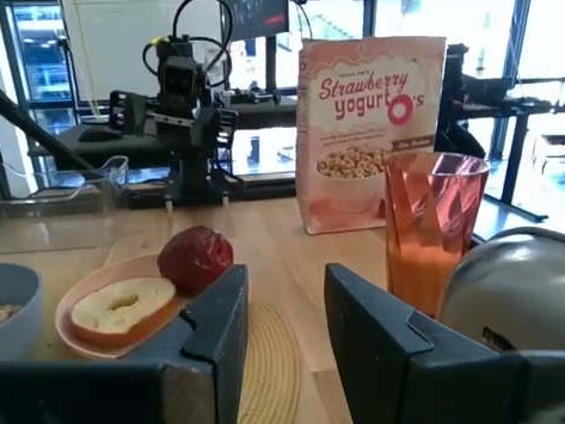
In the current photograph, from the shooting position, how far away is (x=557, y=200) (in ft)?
11.286

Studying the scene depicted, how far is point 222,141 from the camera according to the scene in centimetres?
58.8

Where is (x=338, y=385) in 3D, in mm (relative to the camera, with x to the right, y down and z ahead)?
(46, 143, 325)

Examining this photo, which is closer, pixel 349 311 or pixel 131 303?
pixel 349 311

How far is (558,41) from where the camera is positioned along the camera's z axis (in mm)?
3780

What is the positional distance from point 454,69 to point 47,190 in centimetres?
250.7

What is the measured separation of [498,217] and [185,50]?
306.7cm

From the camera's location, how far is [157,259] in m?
0.481

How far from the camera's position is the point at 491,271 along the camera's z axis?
0.160 meters

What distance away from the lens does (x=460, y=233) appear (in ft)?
1.182

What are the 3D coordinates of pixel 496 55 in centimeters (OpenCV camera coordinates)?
(200.1, -147.4, 380.2)

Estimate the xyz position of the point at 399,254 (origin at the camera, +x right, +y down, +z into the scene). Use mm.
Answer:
(112, 41, 384)

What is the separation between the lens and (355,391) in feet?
0.276

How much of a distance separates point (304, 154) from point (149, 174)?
0.542m

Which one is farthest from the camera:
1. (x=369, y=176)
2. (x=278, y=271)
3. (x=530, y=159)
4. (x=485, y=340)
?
(x=530, y=159)

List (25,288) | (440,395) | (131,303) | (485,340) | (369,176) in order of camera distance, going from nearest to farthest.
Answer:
(440,395) < (485,340) < (25,288) < (131,303) < (369,176)

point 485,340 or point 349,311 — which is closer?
point 349,311

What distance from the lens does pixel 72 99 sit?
3411 mm

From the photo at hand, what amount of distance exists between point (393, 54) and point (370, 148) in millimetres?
131

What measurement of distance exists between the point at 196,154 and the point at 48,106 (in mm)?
3509

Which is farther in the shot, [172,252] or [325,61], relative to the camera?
[325,61]

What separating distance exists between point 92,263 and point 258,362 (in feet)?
1.001

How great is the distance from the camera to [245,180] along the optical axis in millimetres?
832
